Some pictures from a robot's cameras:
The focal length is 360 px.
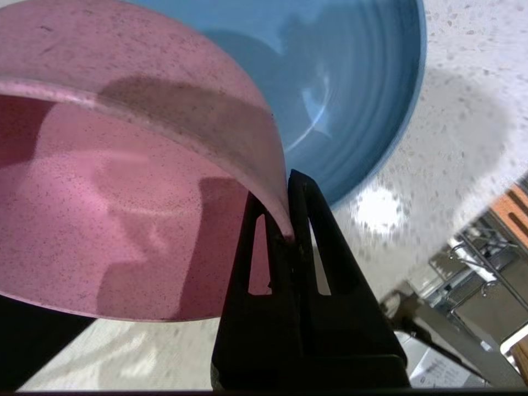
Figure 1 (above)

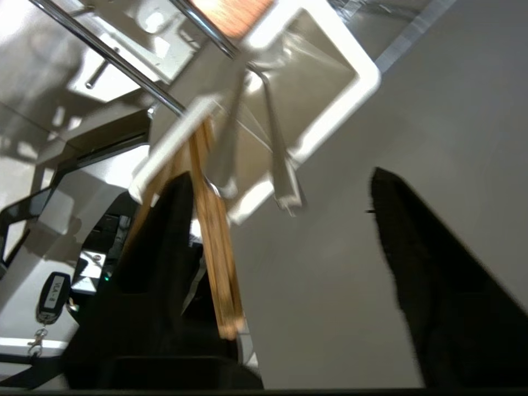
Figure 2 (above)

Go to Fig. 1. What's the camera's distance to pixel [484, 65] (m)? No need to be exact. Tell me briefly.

The depth of pixel [484, 65] is 0.21 m.

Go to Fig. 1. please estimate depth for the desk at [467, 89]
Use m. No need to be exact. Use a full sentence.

The camera sees the desk at [467, 89] at a depth of 0.21 m.

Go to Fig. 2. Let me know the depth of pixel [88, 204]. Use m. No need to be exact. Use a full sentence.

The distance between the camera and pixel [88, 204] comes out to 0.61 m.

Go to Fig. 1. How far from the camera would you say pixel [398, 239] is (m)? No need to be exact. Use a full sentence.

As far as I can tell, pixel [398, 239] is 0.20 m from the camera.

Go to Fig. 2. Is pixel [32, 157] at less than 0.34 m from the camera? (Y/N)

N

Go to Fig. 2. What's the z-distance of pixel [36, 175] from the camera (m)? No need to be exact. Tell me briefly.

The camera is separated from pixel [36, 175] by 0.82 m.

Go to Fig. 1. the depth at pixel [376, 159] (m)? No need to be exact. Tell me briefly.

The range from the camera to pixel [376, 159] is 0.18 m.

